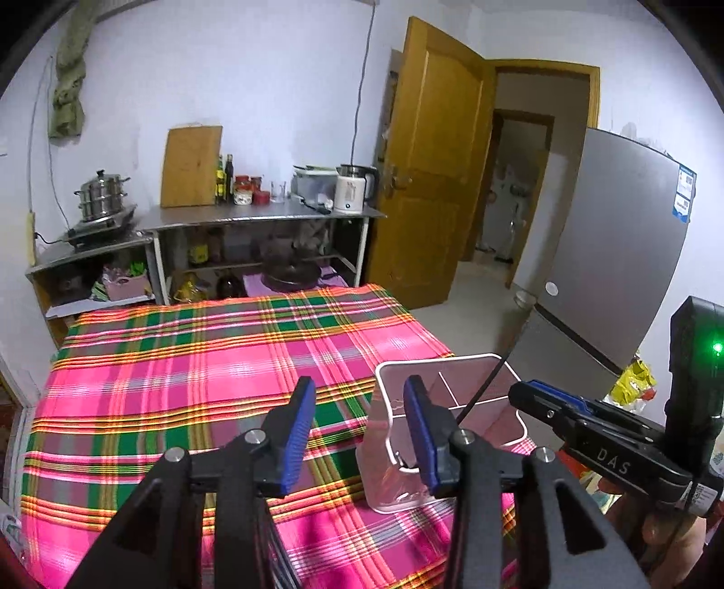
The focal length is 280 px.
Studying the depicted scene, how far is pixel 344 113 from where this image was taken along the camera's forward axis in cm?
136.8

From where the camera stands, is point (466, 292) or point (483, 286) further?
point (483, 286)

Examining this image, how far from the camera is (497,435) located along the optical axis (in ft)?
0.84

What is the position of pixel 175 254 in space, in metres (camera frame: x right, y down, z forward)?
(-0.935, -0.292, 1.192)

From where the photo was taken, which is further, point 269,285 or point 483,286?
point 483,286

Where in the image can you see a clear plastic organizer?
[453, 362]

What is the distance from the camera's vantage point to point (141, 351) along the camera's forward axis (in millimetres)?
369

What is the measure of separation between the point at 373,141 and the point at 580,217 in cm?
132.6

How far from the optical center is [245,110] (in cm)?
111.2

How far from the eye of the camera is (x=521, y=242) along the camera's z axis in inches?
99.40

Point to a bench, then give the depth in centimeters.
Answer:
(135, 384), 30.8 centimeters

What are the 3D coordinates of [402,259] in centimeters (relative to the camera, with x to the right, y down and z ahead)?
(28.1, -32.5, 171.7)

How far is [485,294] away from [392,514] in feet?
8.54

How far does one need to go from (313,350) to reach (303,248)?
1.20 metres

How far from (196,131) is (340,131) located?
842 millimetres

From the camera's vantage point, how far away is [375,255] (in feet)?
5.20

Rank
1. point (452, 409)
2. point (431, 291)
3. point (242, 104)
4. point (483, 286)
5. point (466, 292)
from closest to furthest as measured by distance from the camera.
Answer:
point (452, 409)
point (242, 104)
point (431, 291)
point (466, 292)
point (483, 286)

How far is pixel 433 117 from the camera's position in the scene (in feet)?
4.14

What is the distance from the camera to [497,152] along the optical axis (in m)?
2.69
